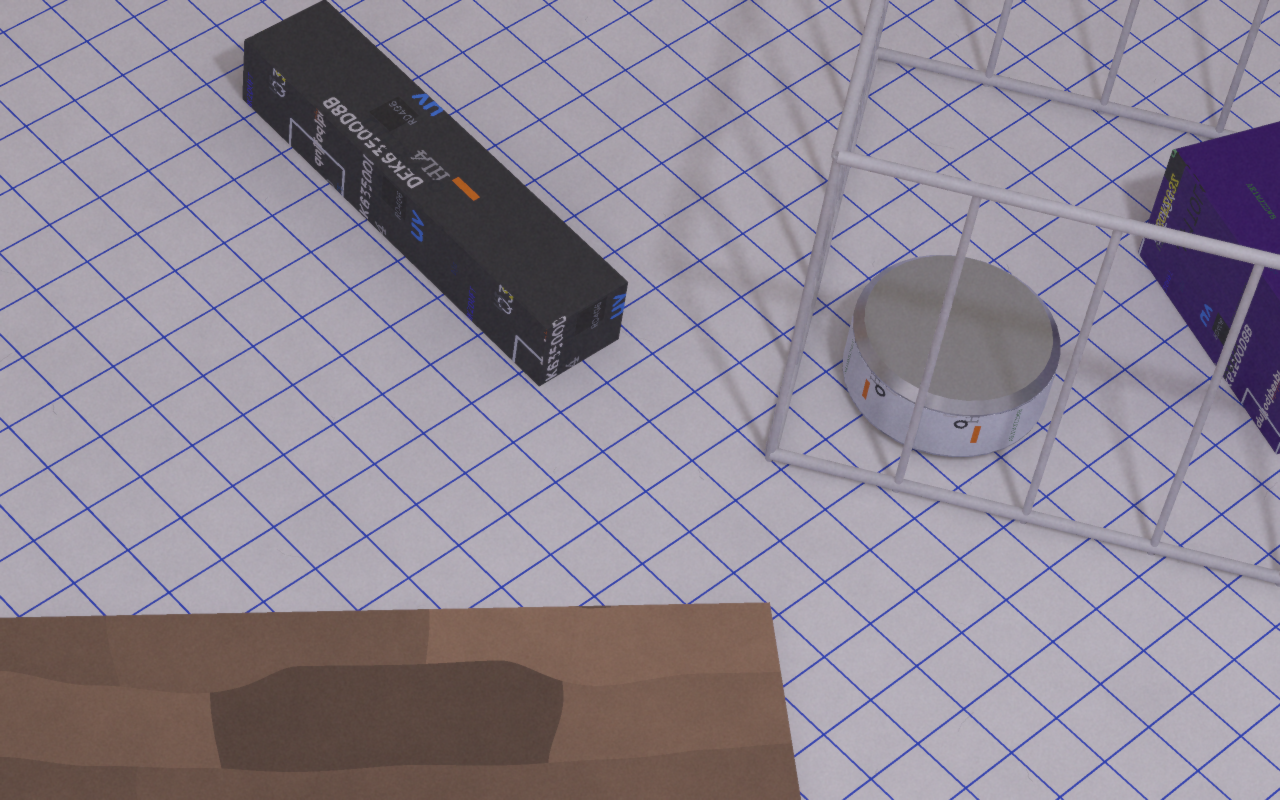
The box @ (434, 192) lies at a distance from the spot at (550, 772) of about 0.26 m.
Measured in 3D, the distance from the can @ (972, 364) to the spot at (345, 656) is 0.28 m.
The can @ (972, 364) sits 1.37 m from the camera.
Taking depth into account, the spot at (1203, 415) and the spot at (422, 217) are 0.33 m apart.
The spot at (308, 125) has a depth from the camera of 1.43 m.
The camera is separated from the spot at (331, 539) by 1.32 m.
